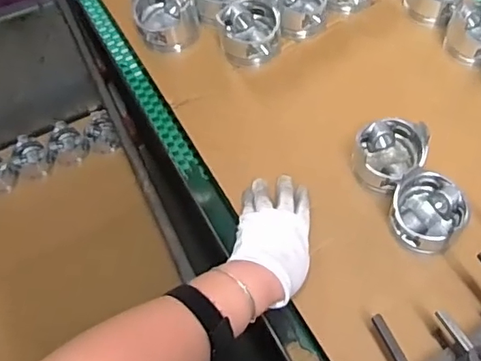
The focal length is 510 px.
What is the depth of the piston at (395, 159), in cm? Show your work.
Edges: (353, 155), (427, 155)
Real span ~ 9.4 cm
Span in pixels = 427 - 353 = 74 px
Depth = focal length * real span / span in pixels = 510 * 9.4 / 74 = 64.8 cm
